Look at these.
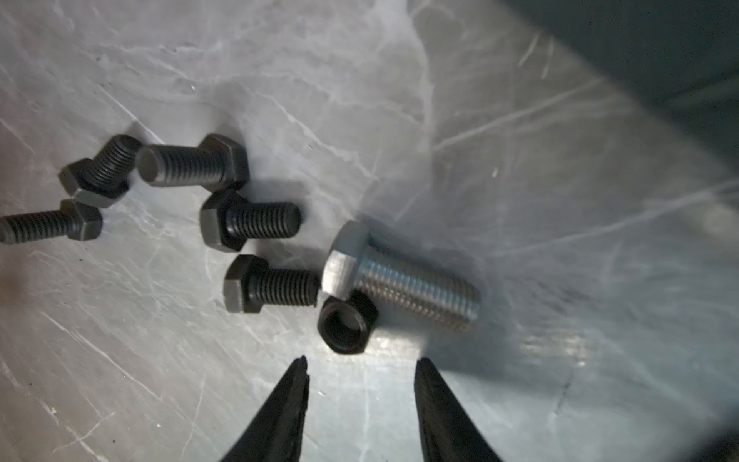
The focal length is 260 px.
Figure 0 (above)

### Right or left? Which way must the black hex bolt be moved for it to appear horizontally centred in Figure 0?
Right

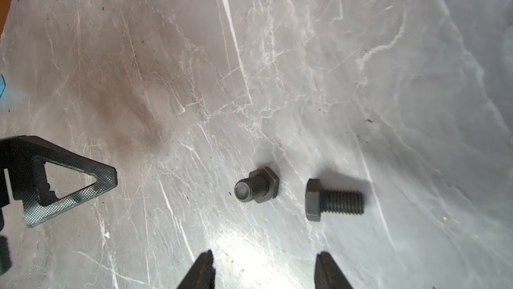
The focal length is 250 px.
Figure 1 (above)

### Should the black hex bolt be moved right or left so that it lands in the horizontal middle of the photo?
Left

